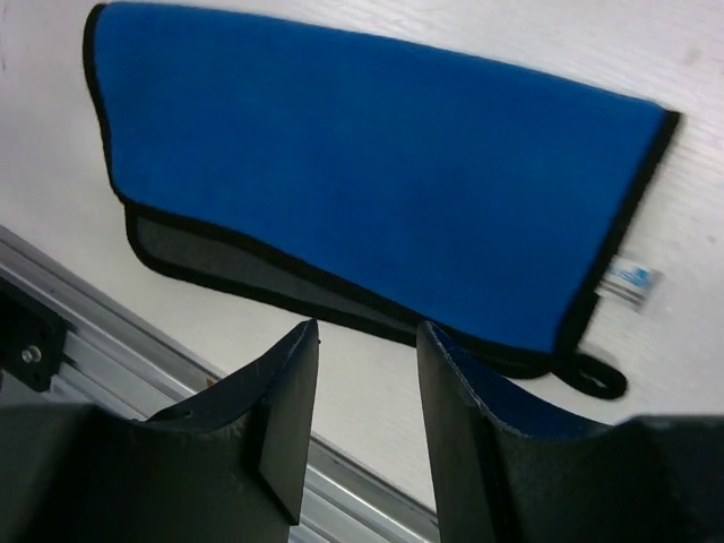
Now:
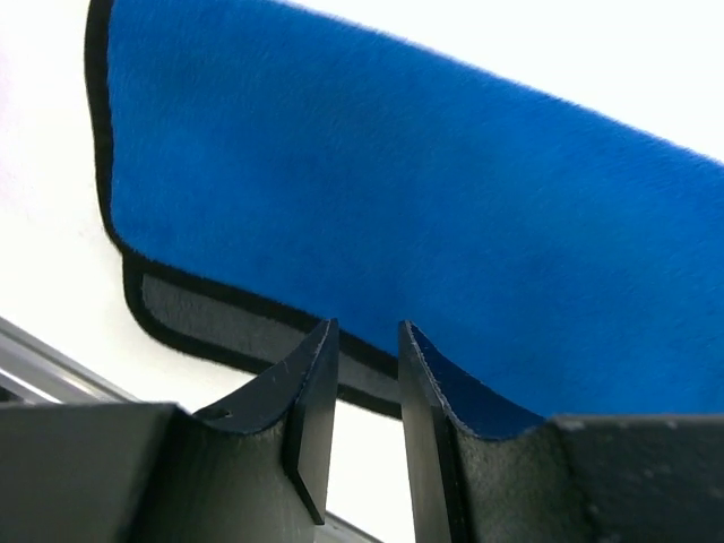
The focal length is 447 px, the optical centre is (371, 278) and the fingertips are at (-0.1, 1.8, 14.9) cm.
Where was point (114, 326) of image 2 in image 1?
[120, 256]
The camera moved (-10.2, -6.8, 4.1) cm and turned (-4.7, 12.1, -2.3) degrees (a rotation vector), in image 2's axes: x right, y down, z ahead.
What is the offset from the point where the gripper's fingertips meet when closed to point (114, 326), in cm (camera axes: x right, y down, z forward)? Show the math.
In image 1: (120, 256)
Lens distortion: small
Without the rotation = (120, 256) rotated by (4.7, -12.1, 2.3) degrees = (-24, 198)
Shift in x = -24 − 114 = -138 px
Pixels from centre = -24 − 371 = -395 px
Depth = (focal length × move right − pixels from centre × move ahead) / shift = (447 × (-10.2) − (-395) × 4.1) / (-138) = (-4559.4 − (-1619.5)) / (-138) = -2939.9 / (-138) = 21.3 cm
Right of the camera ≈ -12.4 cm
Down from the camera ≈ 2.3 cm
From the fingertips = (right, down, depth) − fingertips = (-12.4, 2.3, 21.3) − (-0.1, 1.8, 14.9) = (-12.3, 0.5, 6.4) cm
Is that point where the fingertips would close? no
